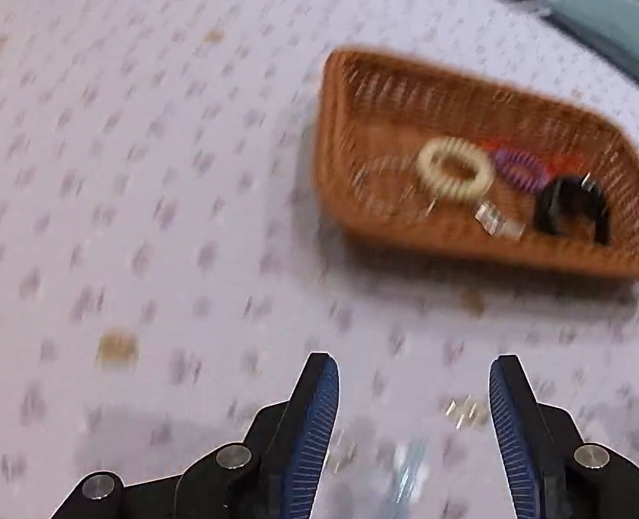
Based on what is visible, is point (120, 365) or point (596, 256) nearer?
point (120, 365)

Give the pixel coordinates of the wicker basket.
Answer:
(396, 90)

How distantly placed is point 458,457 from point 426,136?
0.853ft

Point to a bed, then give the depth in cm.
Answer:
(46,120), 30.1 cm

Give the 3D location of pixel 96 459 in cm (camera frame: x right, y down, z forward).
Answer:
(-10.5, 8.8, 18.2)

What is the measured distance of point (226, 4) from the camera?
1.545ft

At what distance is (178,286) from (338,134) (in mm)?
127

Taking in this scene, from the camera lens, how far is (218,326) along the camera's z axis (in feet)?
0.79

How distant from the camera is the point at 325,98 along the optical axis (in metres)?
0.30

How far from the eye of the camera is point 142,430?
19.7 centimetres

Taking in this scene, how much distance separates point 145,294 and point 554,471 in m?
0.22

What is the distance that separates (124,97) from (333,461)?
30.2cm

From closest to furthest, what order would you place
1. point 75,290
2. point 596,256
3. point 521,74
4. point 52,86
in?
1. point 75,290
2. point 596,256
3. point 52,86
4. point 521,74

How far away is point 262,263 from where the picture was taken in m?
0.28

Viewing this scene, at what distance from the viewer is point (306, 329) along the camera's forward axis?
10.01 inches

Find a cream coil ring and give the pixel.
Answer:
[455,172]

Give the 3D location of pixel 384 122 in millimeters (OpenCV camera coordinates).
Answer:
(52, -114, 378)

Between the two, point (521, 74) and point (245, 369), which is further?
point (521, 74)

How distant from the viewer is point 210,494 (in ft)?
0.23

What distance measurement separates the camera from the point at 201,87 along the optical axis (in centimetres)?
36.9
